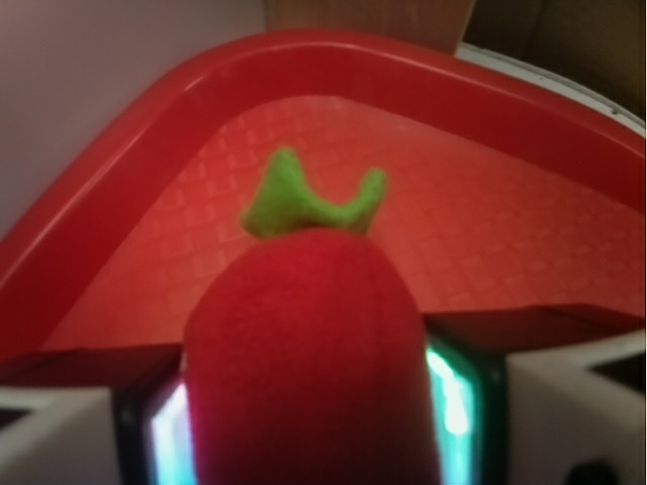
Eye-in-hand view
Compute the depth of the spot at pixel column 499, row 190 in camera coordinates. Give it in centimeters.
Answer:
10.1 centimeters
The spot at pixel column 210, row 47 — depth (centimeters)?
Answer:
11.5 centimeters
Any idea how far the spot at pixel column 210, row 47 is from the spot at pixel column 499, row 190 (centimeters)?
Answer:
10.9 centimeters
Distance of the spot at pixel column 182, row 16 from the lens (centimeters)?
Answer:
10.0 centimeters
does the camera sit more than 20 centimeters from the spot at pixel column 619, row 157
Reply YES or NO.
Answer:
NO
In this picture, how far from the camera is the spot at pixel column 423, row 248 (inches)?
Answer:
3.7 inches
